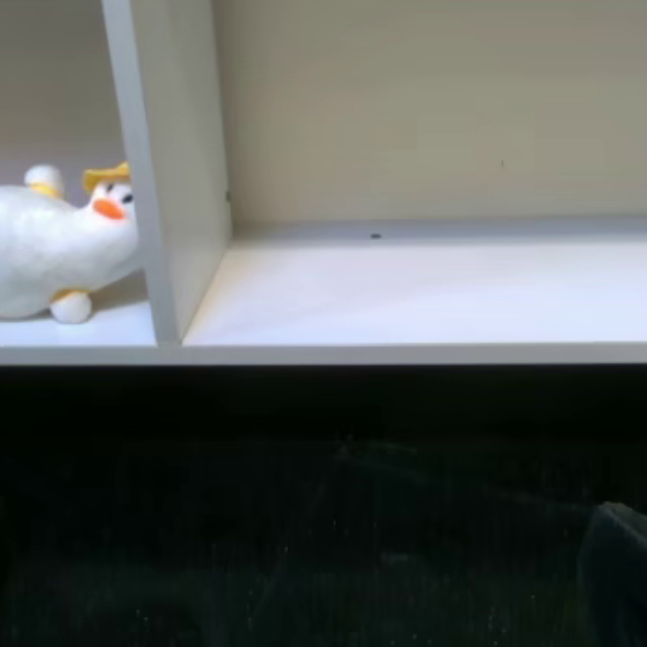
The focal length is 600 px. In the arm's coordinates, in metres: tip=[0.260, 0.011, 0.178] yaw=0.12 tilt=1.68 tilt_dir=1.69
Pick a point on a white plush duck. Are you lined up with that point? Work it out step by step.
White plush duck: pixel (41, 246)
Spot straight below the gripper: below the image
Offset right in the image ≈ -0.171 m
Offset up in the image ≈ 0.246 m
Image right, in the arm's axes = (cos(yaw), sin(yaw)) = (cos(0.12), sin(0.12)) = (0.993, 0.120)
Image up, in the arm's axes = (-sin(yaw), cos(yaw)) = (-0.120, 0.993)
Move = offset right × image right + offset up × image up = -0.171 × (0.993, 0.120) + 0.246 × (-0.120, 0.993) = (-0.199, 0.224) m
Goal = tip + move = (0.260, 0.011) + (-0.199, 0.224) = (0.061, 0.235) m
Distance to move = √((-0.199)² + 0.224²) = 0.300 m
Lined up (within 0.02 m)? 0.300 ≥ 0.02, so no
